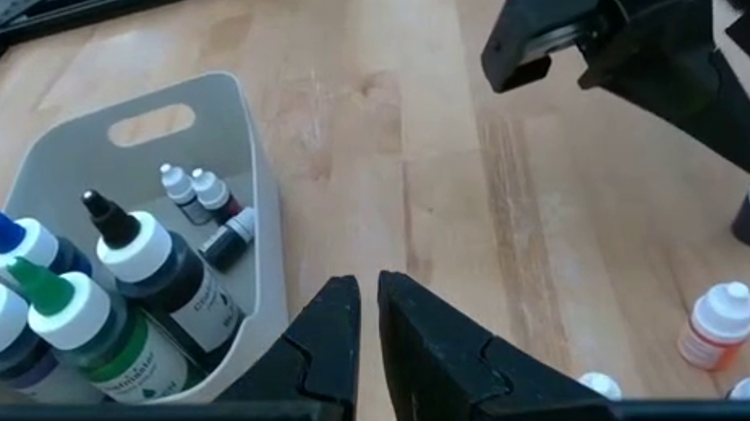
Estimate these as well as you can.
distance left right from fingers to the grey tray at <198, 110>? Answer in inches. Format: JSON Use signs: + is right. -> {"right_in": -3.2}
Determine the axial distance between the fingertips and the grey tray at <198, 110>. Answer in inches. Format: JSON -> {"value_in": 8.9}
